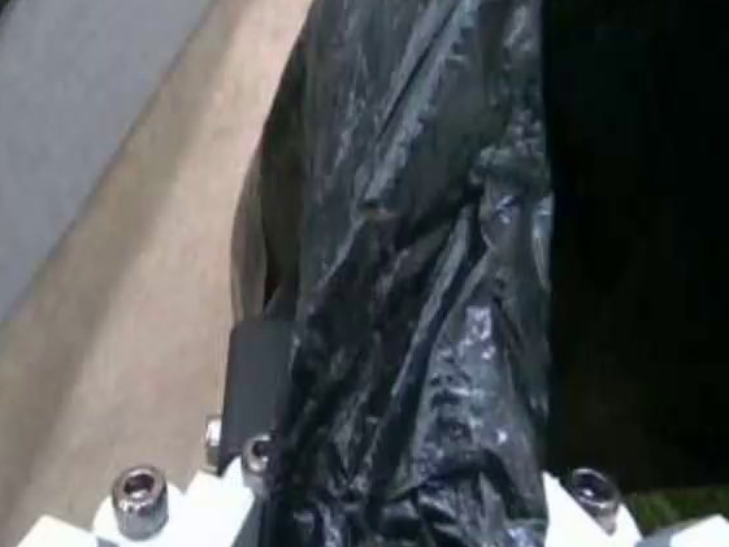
What is the depth value of the surface at x=121, y=343 in cm?
Answer: 49
Which is farther from the spot the photo was taken from, the surface at x=195, y=147 or the surface at x=14, y=303?
Answer: surface at x=195, y=147
Please compute the straight-line distance between the surface at x=194, y=95 and the surface at x=14, y=303. (Unit: cm)
Answer: 22
From the camera's point of view, is the surface at x=134, y=182 more than 70 centimeters away? (yes/no)
Answer: No
Distance of the surface at x=168, y=359 from the lens in cm?
Answer: 48
Kindly provide the distance between the surface at x=134, y=182 and the surface at x=59, y=225. (Unit: cm)
Answer: 7
i need the depth for the surface at x=59, y=225
(Unit: cm)
Answer: 51
Depth to the surface at x=194, y=95, please. (Unit: cm)
Answer: 59
